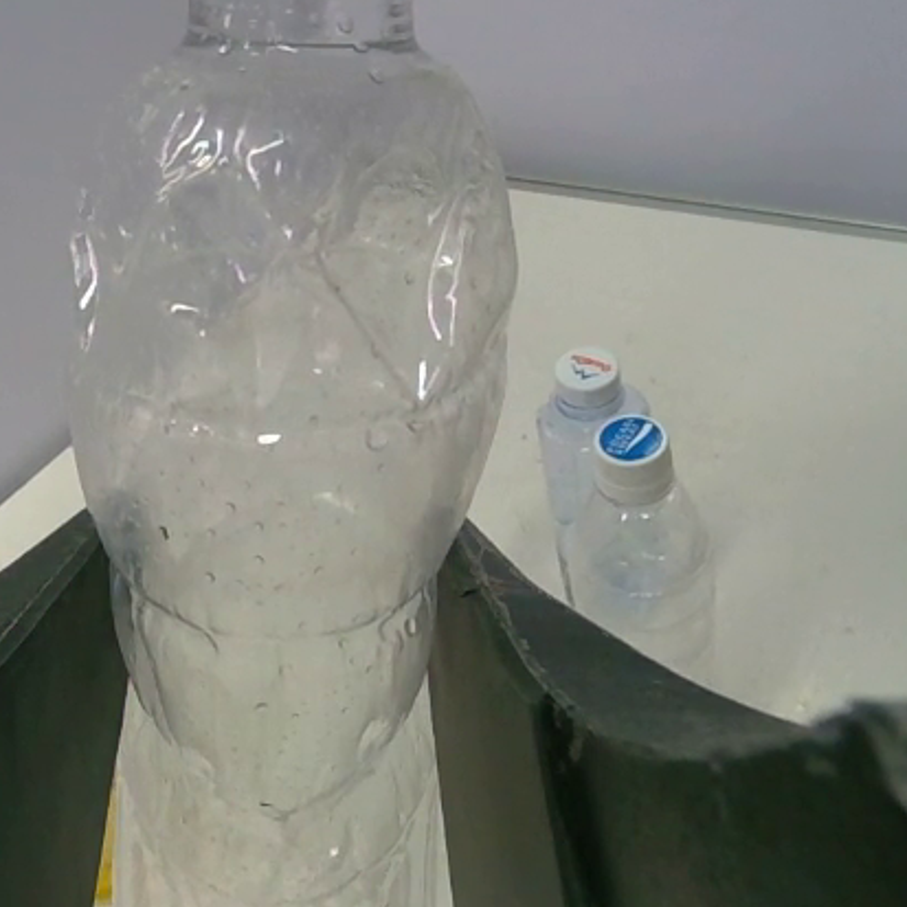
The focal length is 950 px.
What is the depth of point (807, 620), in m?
0.532
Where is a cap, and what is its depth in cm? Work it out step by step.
Location: (631, 440)
Opposite edges: (631, 415), (636, 503)
Size in pixels = sqrt((636 - 631)**2 + (503 - 415)**2) = 88 px
True size ~ 3.6 cm
Depth = focal length * true size / size in pixels = 950 * 3.6 / 88 = 38.9 cm
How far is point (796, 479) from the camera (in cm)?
60.6
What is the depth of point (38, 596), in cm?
10.2
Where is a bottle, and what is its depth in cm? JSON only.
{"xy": [594, 396], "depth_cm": 45.7}
